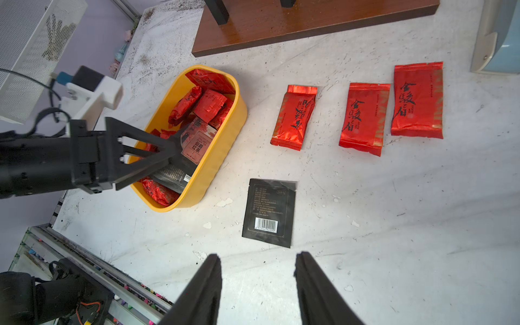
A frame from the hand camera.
the red-and-black tea bag @ (298, 103) estimated length	0.104 m.
length estimate for the red sachet @ (418, 79)	0.104 m.
the red-and-black tea bag @ (298, 103) grasp width	0.052 m.
the black tea bag @ (271, 195) breadth	0.077 m.
